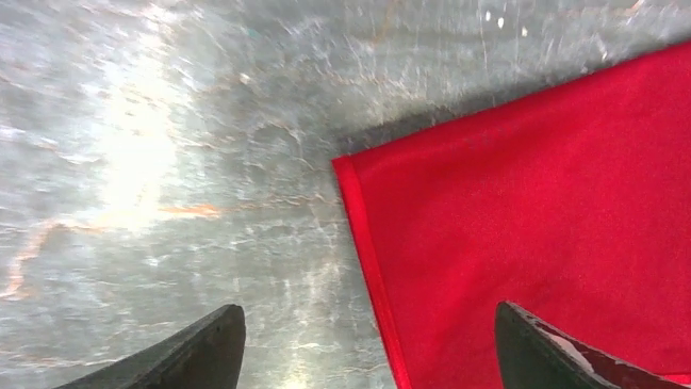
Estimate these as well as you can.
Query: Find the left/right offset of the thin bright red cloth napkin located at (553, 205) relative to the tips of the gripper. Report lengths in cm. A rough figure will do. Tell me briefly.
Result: Something like 11 centimeters right.
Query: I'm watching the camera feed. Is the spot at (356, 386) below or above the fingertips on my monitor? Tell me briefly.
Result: In the picture, the spot at (356, 386) is below the fingertips.
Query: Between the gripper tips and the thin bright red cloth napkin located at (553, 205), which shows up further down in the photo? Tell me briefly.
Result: In the photo, the gripper tips appear further down.
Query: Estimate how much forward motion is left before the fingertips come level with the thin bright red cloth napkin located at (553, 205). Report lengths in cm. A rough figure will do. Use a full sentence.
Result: The thin bright red cloth napkin located at (553, 205) is 11 centimeters ahead.
